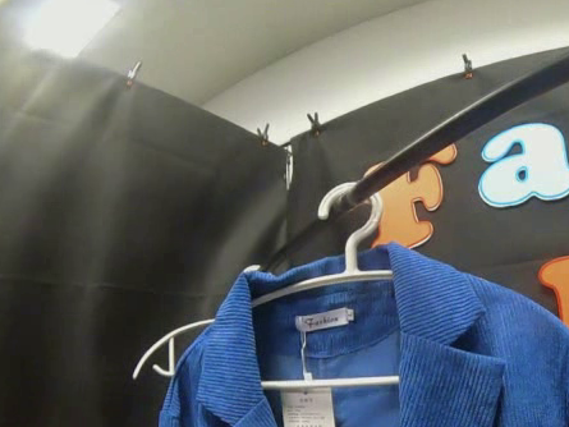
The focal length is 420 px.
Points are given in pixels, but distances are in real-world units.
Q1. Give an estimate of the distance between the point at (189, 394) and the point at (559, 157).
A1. 874 millimetres

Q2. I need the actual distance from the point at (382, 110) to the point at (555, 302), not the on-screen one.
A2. 859 millimetres

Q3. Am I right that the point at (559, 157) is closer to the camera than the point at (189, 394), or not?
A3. no

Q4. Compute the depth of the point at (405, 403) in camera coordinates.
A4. 254 millimetres

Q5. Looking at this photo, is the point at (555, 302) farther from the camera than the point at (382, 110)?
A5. no

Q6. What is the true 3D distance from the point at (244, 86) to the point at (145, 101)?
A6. 1300 millimetres

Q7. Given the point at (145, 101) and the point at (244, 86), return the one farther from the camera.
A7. the point at (244, 86)

